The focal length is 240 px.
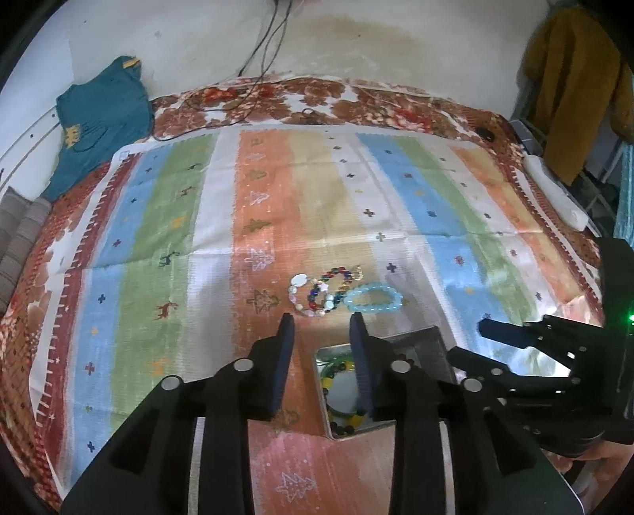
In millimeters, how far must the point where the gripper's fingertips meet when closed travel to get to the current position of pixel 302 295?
192

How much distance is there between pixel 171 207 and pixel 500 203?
79.4 centimetres

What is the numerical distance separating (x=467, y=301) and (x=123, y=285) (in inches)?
21.35

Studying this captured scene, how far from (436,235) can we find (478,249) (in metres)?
0.10

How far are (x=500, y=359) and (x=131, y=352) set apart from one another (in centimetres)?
52.9

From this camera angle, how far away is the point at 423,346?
0.25 m

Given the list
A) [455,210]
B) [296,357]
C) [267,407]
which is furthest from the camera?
[455,210]

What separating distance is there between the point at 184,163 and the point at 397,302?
0.52 metres

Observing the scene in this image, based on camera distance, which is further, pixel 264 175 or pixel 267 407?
pixel 264 175

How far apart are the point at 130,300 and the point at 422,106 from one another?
3.475 ft

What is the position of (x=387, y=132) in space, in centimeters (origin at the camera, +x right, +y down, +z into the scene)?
(20.3, -39.4, 65.5)

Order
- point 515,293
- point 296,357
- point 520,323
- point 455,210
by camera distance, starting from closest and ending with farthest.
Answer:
1. point 296,357
2. point 520,323
3. point 515,293
4. point 455,210

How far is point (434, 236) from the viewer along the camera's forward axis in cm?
40.8

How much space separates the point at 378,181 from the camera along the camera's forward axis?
0.48m

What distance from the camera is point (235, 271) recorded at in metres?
0.33

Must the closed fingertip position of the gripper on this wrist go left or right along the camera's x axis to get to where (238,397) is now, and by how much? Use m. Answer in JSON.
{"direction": "left", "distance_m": 0.026}

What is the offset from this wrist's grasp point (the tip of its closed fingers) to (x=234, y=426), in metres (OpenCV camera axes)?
(-0.024, 0.011, -0.077)

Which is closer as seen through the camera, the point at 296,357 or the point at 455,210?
the point at 296,357

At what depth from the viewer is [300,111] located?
65.4 centimetres

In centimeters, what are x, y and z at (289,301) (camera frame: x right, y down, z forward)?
(-4.1, 5.2, 31.4)

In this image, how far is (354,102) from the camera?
70.8cm

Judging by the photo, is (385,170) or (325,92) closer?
(385,170)

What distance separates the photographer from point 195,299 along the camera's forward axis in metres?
0.29

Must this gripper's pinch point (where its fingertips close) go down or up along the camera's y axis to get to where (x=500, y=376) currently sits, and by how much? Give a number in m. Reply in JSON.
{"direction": "down", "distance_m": 0.038}

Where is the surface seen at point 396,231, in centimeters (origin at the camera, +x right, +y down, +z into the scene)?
(12.9, -5.2, 40.1)

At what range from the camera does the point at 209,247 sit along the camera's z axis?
0.34 m

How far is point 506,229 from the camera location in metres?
0.47
